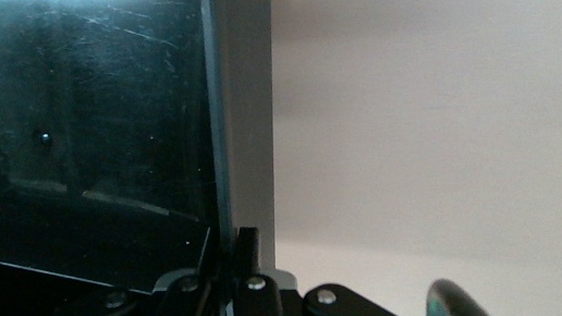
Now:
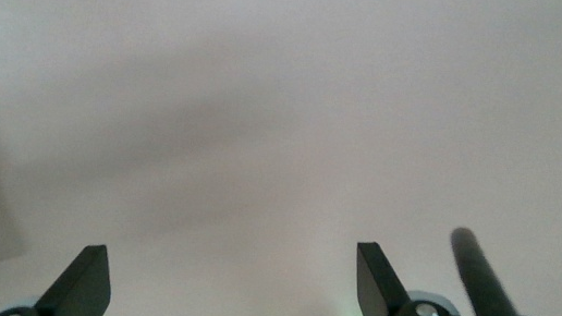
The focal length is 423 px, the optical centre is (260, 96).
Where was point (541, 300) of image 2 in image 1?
out of view
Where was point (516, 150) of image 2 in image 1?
out of view
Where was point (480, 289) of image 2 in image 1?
on the gripper
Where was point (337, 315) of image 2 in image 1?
out of view
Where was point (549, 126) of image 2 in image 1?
out of view
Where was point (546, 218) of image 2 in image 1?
out of view
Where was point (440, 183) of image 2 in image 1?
out of view
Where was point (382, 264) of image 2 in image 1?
on the gripper
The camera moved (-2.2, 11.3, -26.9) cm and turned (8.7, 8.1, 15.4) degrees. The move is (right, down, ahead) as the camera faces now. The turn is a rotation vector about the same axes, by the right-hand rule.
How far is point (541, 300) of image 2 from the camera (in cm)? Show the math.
In image 1: out of view, so can't triangulate
Depth ≈ 72.0 cm
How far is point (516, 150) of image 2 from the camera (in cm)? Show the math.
In image 1: out of view, so can't triangulate
Depth ≈ 65.0 cm
